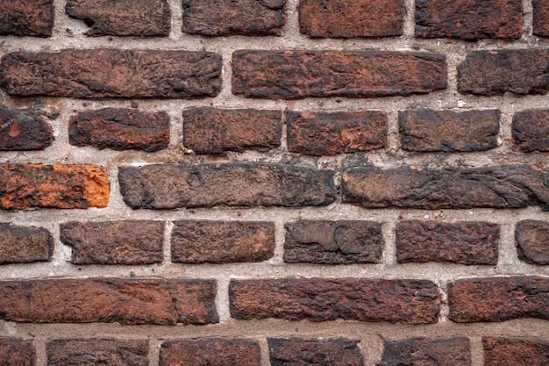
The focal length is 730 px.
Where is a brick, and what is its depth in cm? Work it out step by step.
Position in the image: (225, 186)
Edge pixels: (120, 186), (334, 186)
Span in the image = 334 − 120 = 214 px
True span ≈ 21.9 cm
Depth = focal length × true span / span in the image = 730 × 21.9 / 214 = 74.7 cm
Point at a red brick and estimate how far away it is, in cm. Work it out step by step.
Position in the image: (336, 73)
Edge pixels: (232, 75), (446, 73)
Span in the image = √((446 − 232)² + (75 − 73)²) = 214 px
True span ≈ 21.9 cm
Depth = focal length × true span / span in the image = 730 × 21.9 / 214 = 74.7 cm
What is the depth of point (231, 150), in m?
0.75
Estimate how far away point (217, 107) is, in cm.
74.5
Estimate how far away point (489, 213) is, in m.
0.75
